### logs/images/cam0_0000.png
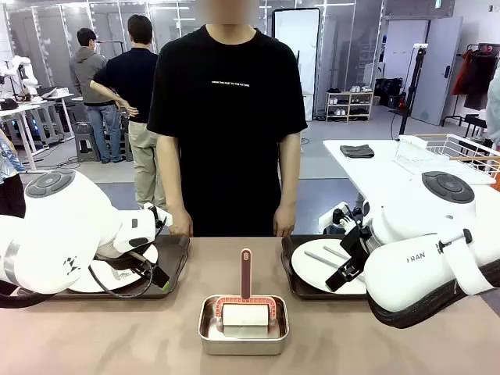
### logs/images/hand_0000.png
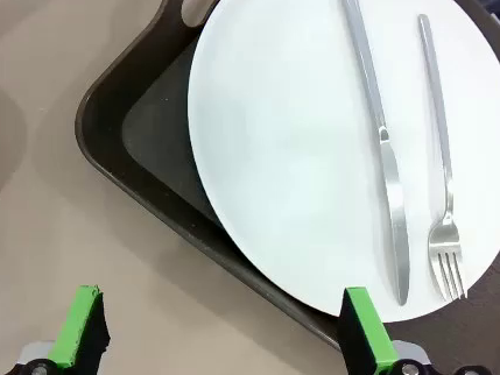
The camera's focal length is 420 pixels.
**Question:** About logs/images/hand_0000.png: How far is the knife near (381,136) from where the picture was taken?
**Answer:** About 26.1 centimeters

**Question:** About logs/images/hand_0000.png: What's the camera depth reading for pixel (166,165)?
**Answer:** About 24.3 centimeters

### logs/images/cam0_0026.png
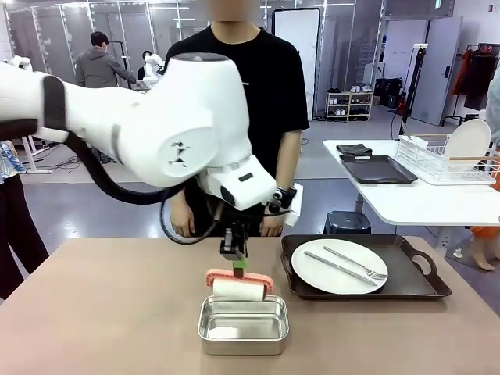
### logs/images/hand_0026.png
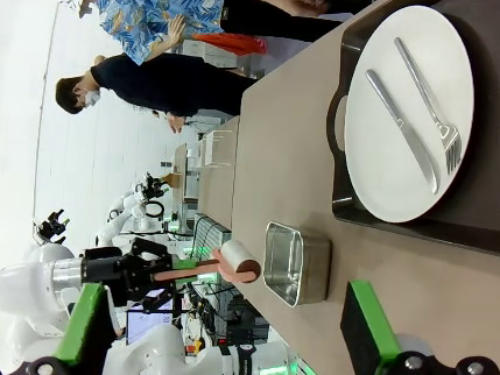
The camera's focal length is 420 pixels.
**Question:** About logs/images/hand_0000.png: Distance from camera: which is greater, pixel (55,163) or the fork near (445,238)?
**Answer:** The fork near (445,238)

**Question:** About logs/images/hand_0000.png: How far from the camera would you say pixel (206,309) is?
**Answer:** About 24.1 centimeters

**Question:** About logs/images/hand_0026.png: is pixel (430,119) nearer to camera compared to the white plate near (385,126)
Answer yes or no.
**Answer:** Yes

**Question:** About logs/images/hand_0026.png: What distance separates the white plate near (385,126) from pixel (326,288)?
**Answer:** About 28.2 centimeters

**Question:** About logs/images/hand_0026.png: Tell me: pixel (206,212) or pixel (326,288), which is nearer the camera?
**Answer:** Pixel (326,288)

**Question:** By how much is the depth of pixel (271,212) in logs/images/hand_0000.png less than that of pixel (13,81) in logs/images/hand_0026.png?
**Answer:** 345.2 centimeters

